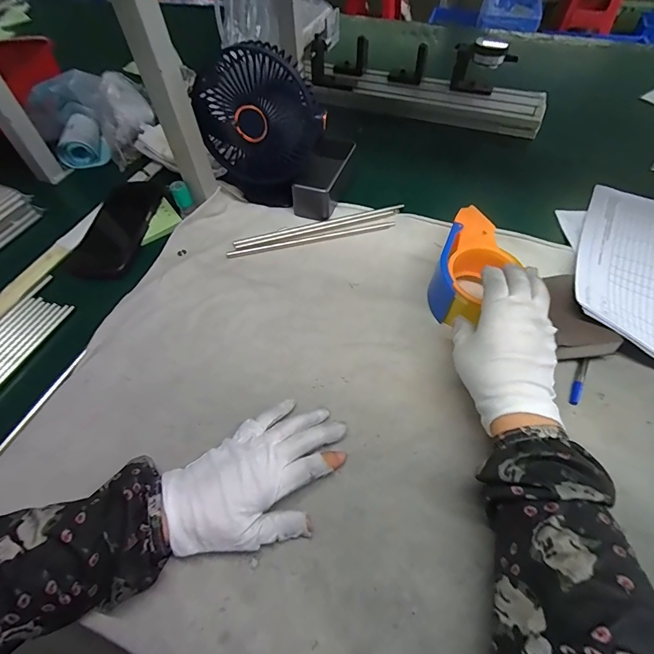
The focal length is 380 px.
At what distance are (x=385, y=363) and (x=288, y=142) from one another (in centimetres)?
31.0

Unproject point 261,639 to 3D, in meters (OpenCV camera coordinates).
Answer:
(-0.047, 0.224, 0.275)

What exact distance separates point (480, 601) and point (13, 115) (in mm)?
839

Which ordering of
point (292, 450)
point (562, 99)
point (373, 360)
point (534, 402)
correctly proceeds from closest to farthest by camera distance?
point (534, 402)
point (292, 450)
point (373, 360)
point (562, 99)

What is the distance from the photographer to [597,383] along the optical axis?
379mm

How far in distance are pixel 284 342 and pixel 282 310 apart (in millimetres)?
47

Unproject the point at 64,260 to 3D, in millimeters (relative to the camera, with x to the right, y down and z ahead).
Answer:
(-356, -91, 519)

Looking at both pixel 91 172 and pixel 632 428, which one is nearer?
pixel 632 428

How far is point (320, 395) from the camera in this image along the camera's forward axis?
0.383m

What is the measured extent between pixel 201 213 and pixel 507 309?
1.349ft

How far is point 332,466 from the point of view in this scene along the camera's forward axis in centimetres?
33.1

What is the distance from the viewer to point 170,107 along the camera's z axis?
0.434 meters

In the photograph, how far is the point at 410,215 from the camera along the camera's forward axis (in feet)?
1.740

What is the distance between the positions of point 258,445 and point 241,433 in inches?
1.01

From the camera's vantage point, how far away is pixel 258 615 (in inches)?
11.16

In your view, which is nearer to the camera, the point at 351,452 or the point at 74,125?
the point at 351,452

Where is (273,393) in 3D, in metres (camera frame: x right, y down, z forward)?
(-0.054, 0.067, 0.382)

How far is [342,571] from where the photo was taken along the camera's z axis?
0.974 feet

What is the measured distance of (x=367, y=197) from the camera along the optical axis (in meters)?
0.747

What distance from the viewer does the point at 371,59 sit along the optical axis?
939mm

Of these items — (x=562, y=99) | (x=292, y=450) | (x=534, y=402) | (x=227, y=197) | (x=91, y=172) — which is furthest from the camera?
(x=562, y=99)

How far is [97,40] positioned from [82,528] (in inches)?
39.81
